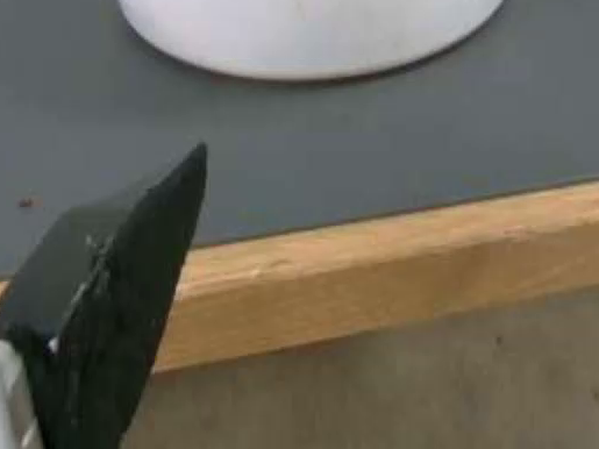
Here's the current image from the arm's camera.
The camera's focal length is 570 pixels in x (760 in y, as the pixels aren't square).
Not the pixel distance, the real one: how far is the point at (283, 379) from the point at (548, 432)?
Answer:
47.8 cm.
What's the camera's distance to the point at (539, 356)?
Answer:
103.5 cm.
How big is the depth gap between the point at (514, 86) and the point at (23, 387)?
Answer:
12.2 cm.
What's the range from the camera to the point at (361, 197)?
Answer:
17.2 cm.
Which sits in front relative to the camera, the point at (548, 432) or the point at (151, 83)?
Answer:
The point at (151, 83).
